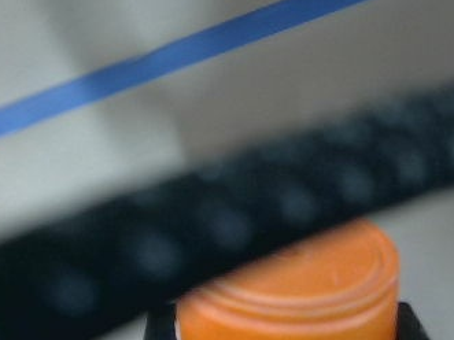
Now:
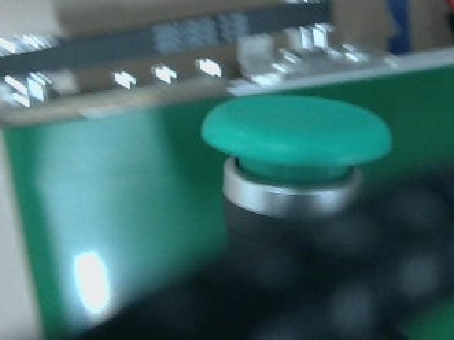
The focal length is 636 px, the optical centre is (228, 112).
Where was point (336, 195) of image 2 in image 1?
moved
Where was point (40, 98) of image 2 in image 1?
out of view
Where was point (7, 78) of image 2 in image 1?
out of view
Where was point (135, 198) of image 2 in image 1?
out of view
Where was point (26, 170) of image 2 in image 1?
out of view
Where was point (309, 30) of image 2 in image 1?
out of view
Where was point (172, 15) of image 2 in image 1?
out of view
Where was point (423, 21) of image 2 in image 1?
out of view
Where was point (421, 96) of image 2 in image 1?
out of view
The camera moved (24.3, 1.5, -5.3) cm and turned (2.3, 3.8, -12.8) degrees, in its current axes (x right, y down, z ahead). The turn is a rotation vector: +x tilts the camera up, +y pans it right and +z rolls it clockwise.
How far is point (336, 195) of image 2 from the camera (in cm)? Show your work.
In image 1: it moved, so can't triangulate
Depth ≈ 12.9 cm
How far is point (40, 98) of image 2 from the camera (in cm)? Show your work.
In image 1: out of view, so can't triangulate
Depth ≈ 21.1 cm
